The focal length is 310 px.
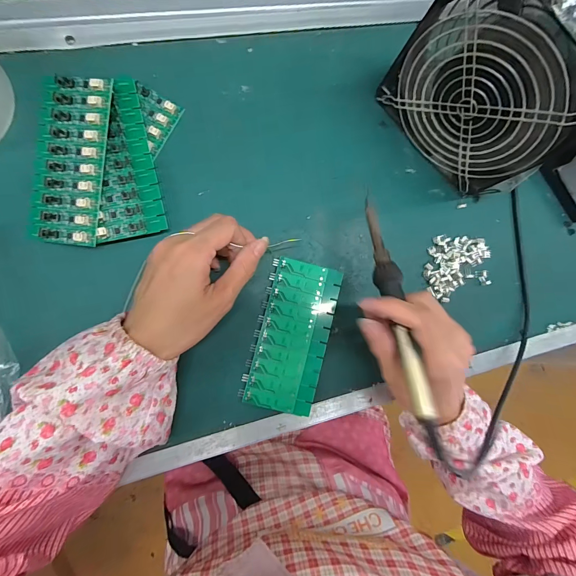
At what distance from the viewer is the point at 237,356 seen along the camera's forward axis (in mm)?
289

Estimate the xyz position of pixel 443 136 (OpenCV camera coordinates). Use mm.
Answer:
(148, -145, 297)

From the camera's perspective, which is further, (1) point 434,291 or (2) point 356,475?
(2) point 356,475

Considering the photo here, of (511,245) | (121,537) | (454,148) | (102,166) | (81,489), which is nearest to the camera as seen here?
(81,489)

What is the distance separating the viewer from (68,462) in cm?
21.4

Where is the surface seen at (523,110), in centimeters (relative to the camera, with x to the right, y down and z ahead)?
(17.7, -13.3, 23.4)

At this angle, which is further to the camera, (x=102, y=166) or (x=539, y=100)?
(x=102, y=166)

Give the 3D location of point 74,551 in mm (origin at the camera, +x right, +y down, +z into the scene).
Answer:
(-665, 822, 971)

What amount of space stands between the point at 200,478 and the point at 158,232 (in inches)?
13.47

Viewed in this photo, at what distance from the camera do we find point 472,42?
0.224 meters

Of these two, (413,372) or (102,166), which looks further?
(102,166)

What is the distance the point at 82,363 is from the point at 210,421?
12.8cm

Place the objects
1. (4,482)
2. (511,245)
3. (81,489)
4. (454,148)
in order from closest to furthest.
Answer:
1. (4,482)
2. (81,489)
3. (454,148)
4. (511,245)

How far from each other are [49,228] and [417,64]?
34.0cm

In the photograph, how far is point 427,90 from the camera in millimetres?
276

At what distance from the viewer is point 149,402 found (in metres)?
0.219

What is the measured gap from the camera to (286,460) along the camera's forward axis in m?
0.395

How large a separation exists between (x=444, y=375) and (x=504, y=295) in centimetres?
17.7

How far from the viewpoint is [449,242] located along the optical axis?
0.332 meters

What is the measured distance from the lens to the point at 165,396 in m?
0.231

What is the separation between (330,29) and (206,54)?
128 mm

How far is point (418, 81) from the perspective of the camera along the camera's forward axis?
275 millimetres

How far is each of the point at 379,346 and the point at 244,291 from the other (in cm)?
13.2
